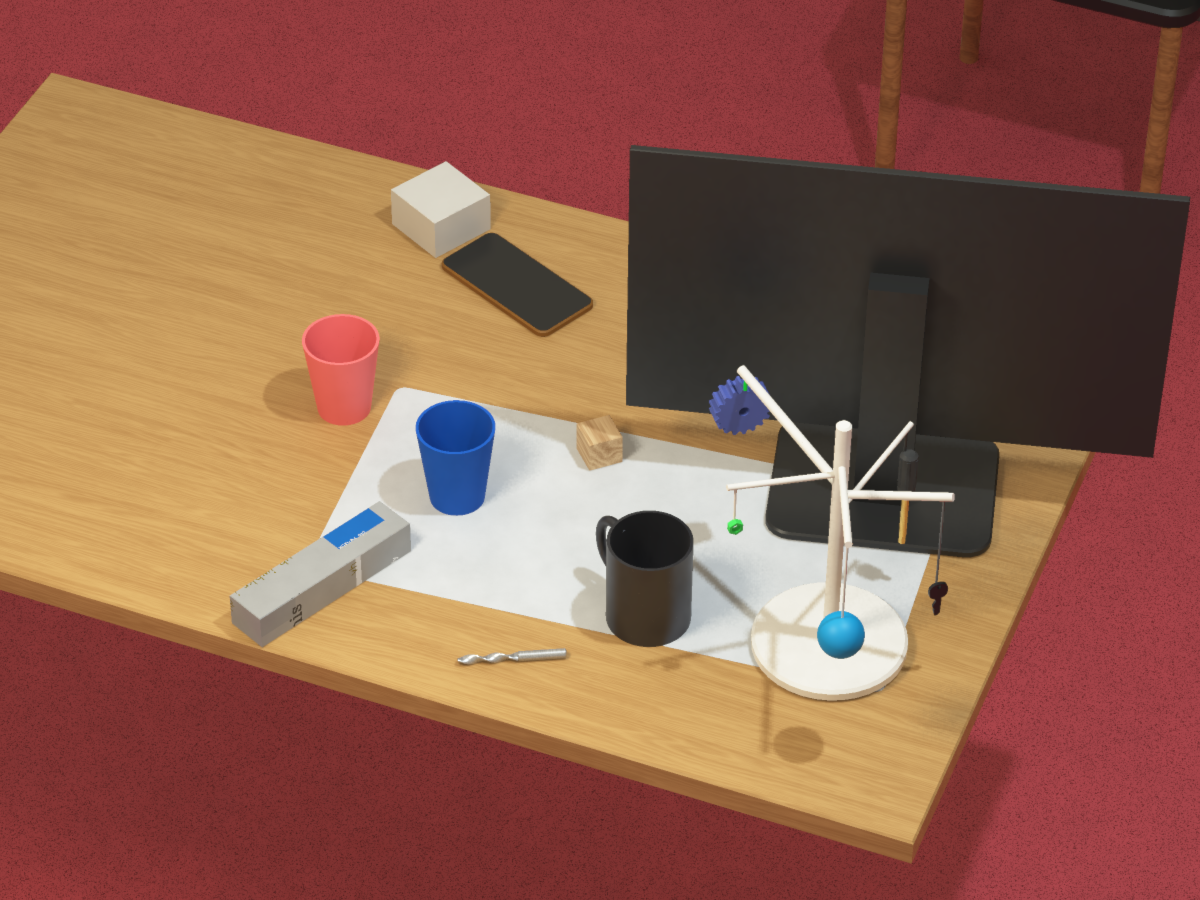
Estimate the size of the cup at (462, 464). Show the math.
Physical span ≈ 11.0 cm
Opposite edges: (450, 400), (472, 511)
Span in the image = √((472 - 450)² + (511 - 400)²) = 113 px
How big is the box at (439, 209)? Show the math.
Physical span ≈ 9.7 cm
Opposite edges: (400, 230), (481, 188)
Span in the image = √((481 - 400)² + (230 - 188)²) = 91 px
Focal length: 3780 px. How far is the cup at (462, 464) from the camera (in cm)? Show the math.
Depth = focal length · physical span / span in the image = 3780 · 11.0 / 113 = 368.0 cm
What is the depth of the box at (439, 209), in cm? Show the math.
Depth = focal length · physical span / span in the image = 3780 · 9.7 / 91 = 402.9 cm
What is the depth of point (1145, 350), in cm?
353.8
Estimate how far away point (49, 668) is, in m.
4.683
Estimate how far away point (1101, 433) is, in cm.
361.6
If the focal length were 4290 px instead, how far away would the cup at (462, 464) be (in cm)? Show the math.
Depth = focal length · physical span / span in the image = 4290 · 11.0 / 113 = 417.6 cm
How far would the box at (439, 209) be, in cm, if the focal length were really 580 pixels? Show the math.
Depth = focal length · physical span / span in the image = 580 · 9.7 / 91 = 61.8 cm
